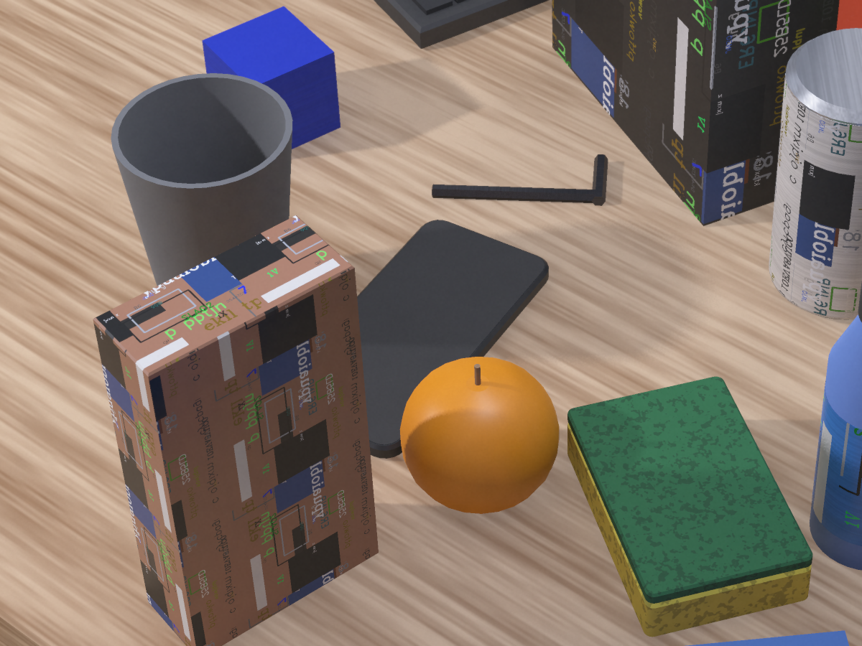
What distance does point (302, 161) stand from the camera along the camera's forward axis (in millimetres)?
1144

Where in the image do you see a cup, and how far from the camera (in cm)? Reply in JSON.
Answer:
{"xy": [203, 149], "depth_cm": 104.1}

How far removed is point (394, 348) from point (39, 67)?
297 mm

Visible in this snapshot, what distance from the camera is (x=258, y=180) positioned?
97.4 centimetres

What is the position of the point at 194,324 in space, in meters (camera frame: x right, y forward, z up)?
(-0.085, 0.825, -0.001)

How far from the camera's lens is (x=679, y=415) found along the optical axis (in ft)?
3.181

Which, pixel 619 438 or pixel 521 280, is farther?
pixel 521 280

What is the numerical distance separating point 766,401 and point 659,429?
7.1 centimetres

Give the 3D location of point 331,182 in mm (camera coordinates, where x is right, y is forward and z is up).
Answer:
(-49, 1132, 69)

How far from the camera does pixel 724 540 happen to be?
91.9cm

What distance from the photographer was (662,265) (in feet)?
3.538

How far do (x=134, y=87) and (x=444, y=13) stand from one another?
16.7 centimetres

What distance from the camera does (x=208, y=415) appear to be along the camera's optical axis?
840mm

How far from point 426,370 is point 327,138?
18.3cm

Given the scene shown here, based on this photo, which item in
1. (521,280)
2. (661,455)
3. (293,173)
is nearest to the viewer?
(661,455)

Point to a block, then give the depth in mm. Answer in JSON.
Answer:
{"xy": [282, 68], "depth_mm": 1121}

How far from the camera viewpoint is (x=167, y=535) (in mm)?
877

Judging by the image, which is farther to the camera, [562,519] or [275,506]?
[562,519]

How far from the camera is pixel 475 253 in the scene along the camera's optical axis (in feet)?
3.536
